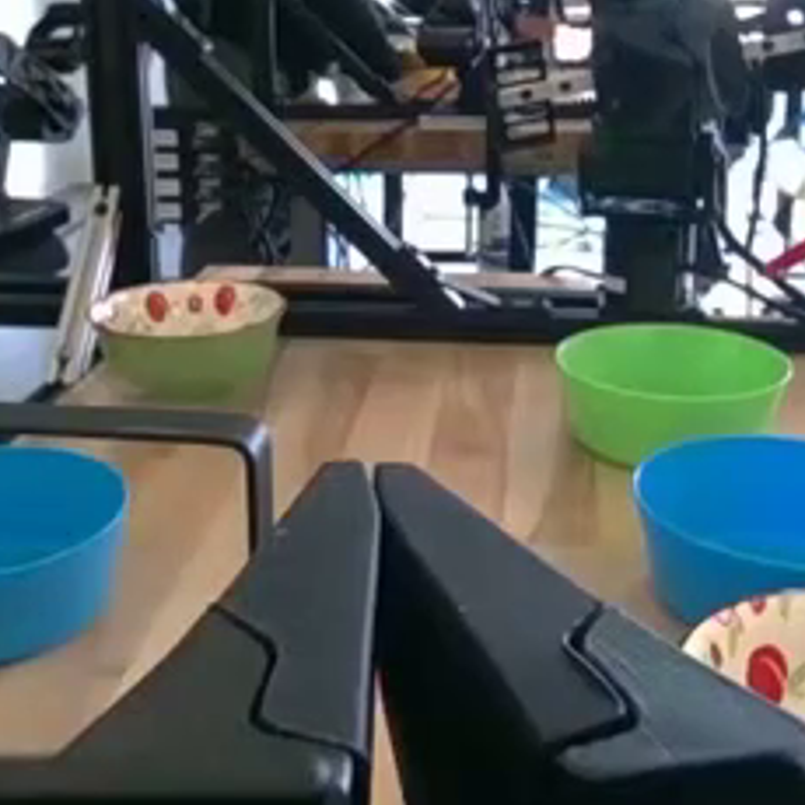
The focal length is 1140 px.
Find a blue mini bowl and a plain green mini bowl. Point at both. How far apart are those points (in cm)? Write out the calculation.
Blue mini bowl: pixel (775, 512), depth ≈ 48.9 cm
Plain green mini bowl: pixel (677, 404), depth ≈ 55.0 cm
Difference across the image ≈ 4.8 cm
Depth difference = 55.0 - 48.9 = 6.1 cm
Straight-line distance = √(difference across the image² + depth difference²) = √(4.8² + 6.1²) = 7.8 cm
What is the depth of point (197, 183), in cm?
195.2
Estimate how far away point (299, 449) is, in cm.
61.5
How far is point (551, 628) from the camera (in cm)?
7.2
